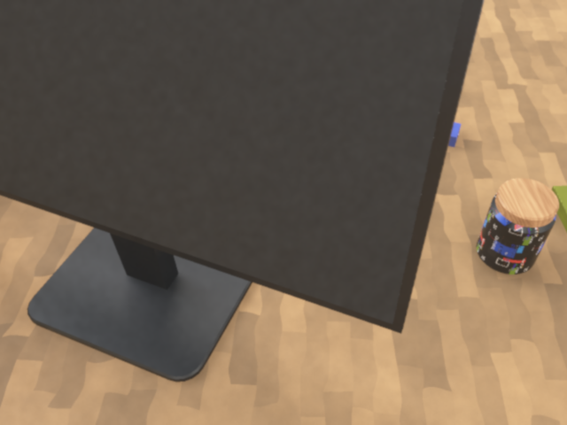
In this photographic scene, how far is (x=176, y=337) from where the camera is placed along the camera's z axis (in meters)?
0.591

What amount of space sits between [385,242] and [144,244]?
26.5 centimetres

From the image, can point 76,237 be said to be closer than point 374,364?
No

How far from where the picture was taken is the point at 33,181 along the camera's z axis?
0.561m

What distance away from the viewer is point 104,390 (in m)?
0.565

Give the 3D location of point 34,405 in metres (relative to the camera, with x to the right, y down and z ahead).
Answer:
(-0.248, 0.192, 0.557)

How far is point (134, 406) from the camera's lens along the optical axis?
0.552 meters

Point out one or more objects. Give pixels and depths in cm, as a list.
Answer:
- jar [516, 226]: 58.5 cm
- monitor [204, 151]: 41.9 cm

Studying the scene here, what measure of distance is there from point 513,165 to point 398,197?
1.556ft

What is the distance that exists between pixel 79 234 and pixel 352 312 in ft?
1.284

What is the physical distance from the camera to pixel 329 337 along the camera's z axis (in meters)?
0.596

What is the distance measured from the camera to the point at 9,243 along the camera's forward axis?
27.63 inches

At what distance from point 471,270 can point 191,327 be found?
1.085 ft

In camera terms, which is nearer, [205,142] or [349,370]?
[205,142]

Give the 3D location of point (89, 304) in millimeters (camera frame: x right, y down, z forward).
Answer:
(-216, 102, 624)

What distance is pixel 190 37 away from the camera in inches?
13.66

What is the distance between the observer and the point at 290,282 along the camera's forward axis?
19.60 inches
